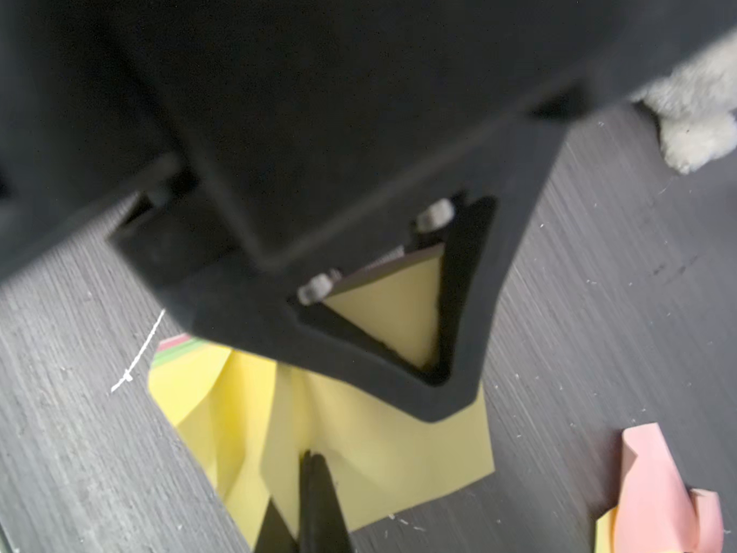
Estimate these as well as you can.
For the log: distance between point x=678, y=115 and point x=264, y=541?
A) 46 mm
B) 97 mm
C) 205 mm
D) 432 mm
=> D) 432 mm
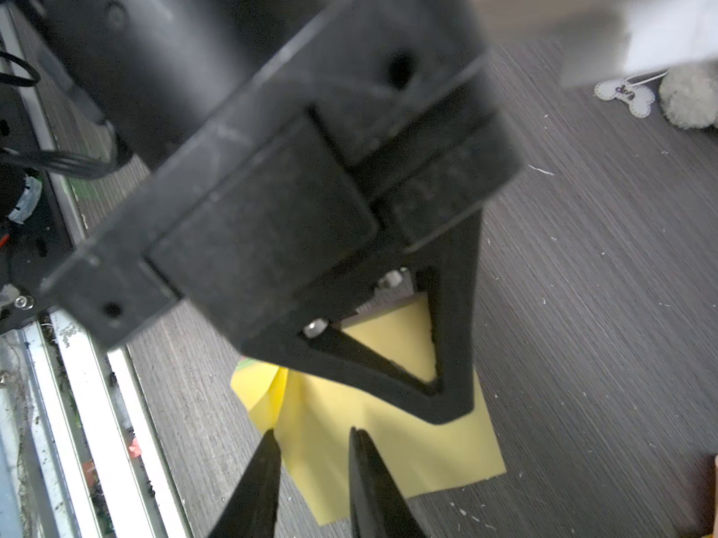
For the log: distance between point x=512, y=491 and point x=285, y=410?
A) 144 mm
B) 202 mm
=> B) 202 mm
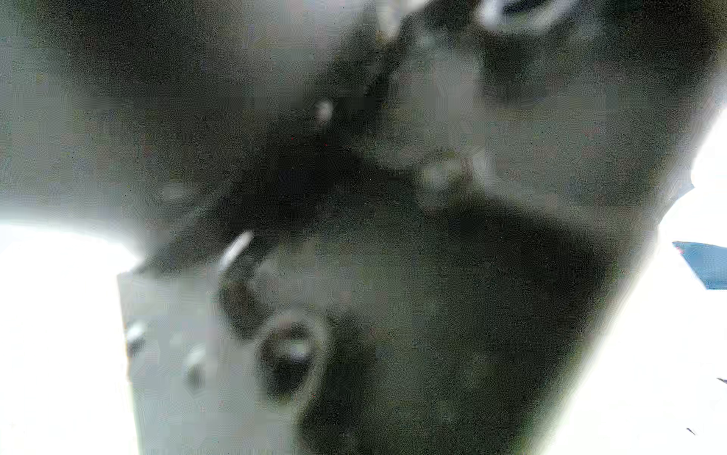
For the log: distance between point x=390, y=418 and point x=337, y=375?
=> 6 mm.
